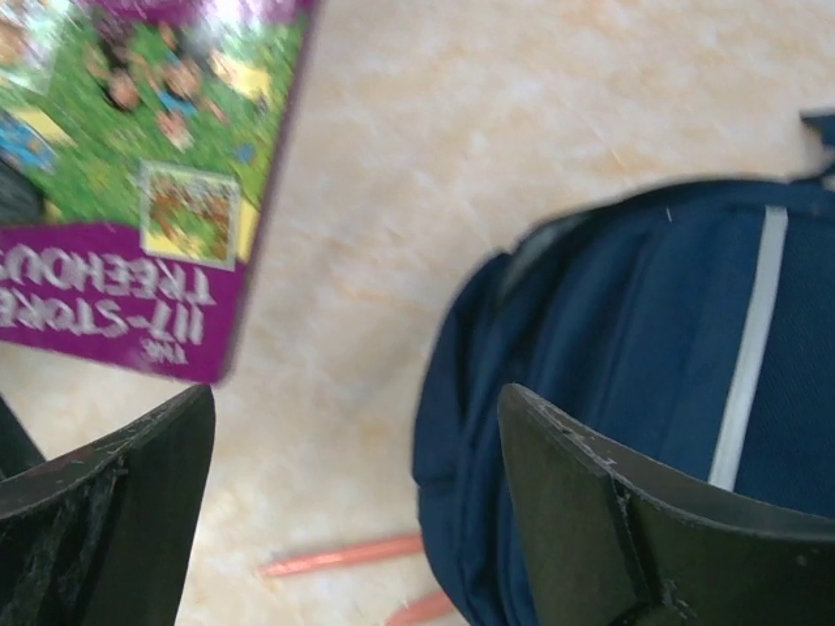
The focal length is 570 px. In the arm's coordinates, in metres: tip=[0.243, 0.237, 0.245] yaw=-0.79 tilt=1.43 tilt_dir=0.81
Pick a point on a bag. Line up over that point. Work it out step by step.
Bag: pixel (699, 312)
Spot straight below the gripper: (437, 528)
Gap right in the picture ~ 0.131 m
Gap up in the picture ~ 0.073 m
Picture right, in the arm's axes = (cos(yaw), sin(yaw)) = (cos(-0.79), sin(-0.79)) = (0.704, -0.710)
Picture up, in the arm's axes = (-sin(yaw), cos(yaw)) = (0.710, 0.704)
Move = gap right * picture right + gap up * picture up = 0.131 * (0.704, -0.710) + 0.073 * (0.710, 0.704) = (0.144, -0.042) m
Target = tip + move = (0.243, 0.237) + (0.144, -0.042) = (0.387, 0.195) m
Length of the move = sqrt(0.144**2 + (-0.042)**2) = 0.150 m
Lined up to begin with (within 0.02 m)? 0.150 >= 0.02, so no
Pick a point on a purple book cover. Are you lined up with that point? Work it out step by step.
Purple book cover: pixel (120, 94)
Spot straight below the gripper: (437, 528)
Gap right in the picture ~ -0.085 m
Gap up in the picture ~ 0.116 m
Picture right, in the arm's axes = (cos(yaw), sin(yaw)) = (cos(-0.79), sin(-0.79)) = (0.704, -0.710)
Picture up, in the arm's axes = (-sin(yaw), cos(yaw)) = (0.710, 0.704)
Move = gap right * picture right + gap up * picture up = -0.085 * (0.704, -0.710) + 0.116 * (0.710, 0.704) = (0.023, 0.142) m
Target = tip + move = (0.243, 0.237) + (0.023, 0.142) = (0.266, 0.379) m
Length of the move = sqrt(0.023**2 + 0.142**2) = 0.144 m
Lined up (within 0.02 m)? 0.144 >= 0.02, so no
